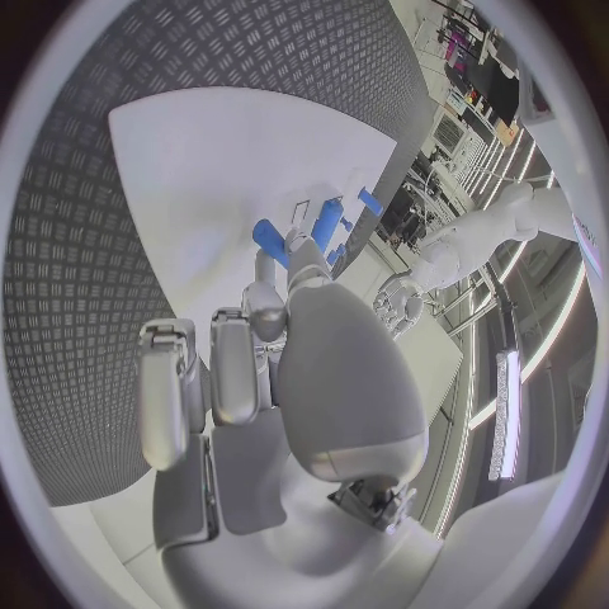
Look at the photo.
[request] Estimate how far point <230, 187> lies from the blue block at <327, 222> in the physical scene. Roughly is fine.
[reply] About 11 cm, straight-line.
